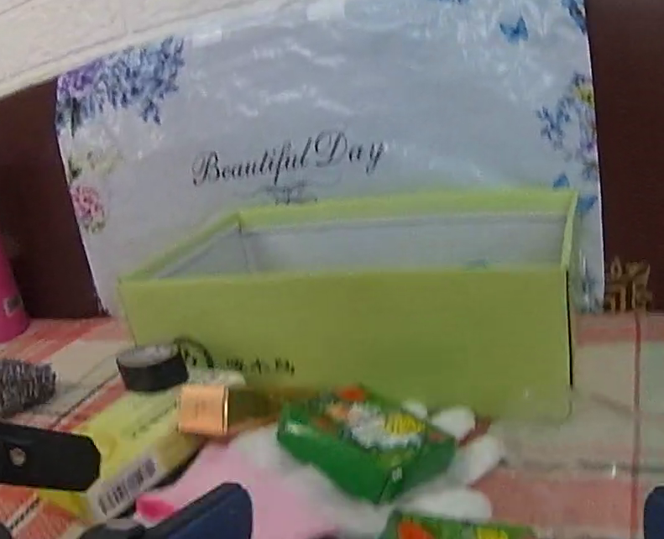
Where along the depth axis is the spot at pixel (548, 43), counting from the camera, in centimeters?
~39.2 cm

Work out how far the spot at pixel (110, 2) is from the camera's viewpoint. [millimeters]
~541 mm

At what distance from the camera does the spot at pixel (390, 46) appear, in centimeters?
~43.5 cm

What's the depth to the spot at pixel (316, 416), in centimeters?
~27.5 cm

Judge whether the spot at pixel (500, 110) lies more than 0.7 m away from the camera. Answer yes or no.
no

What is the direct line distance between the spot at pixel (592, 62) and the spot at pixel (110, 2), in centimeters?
~43.8 cm

